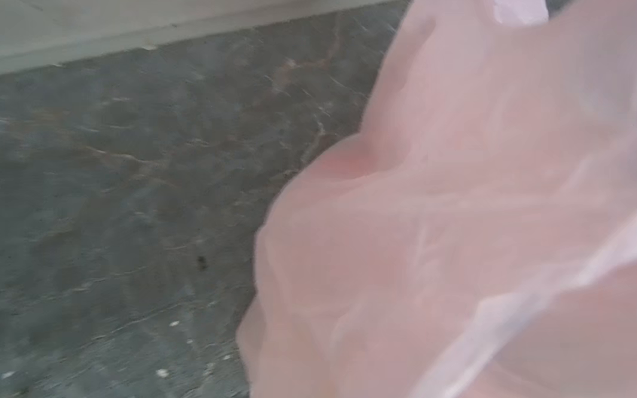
Can you tell me which is farther away, the point at (139, 257) or the point at (60, 65)?
Options: the point at (139, 257) | the point at (60, 65)

the point at (60, 65)

Estimate depth: the point at (315, 111).
Options: 0.60 m | 1.08 m | 0.33 m | 0.18 m

0.33 m

Which of the point at (100, 295) or the point at (125, 129) is the shorter distance from the camera?
Options: the point at (100, 295) | the point at (125, 129)

the point at (100, 295)

need distance the point at (125, 129) to the point at (100, 295)
Options: 0.23 m | 0.11 m

0.11 m

